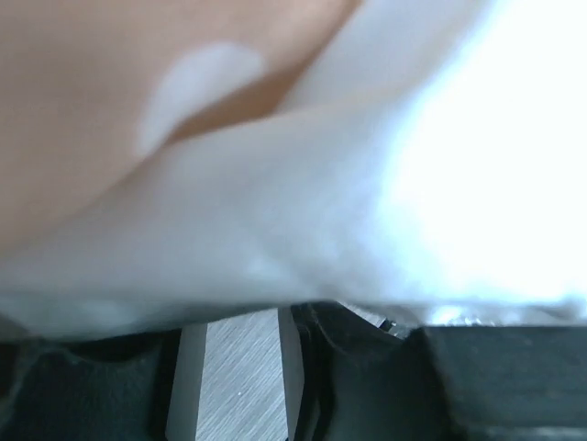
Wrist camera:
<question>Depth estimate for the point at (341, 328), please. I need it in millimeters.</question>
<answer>86</answer>
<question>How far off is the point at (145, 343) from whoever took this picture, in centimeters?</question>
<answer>7.1</answer>
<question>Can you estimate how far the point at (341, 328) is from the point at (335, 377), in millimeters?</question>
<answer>24</answer>
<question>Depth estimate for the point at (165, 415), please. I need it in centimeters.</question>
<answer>7.0</answer>
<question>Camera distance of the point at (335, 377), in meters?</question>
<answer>0.062</answer>
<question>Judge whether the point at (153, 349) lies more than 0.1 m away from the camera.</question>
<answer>no</answer>
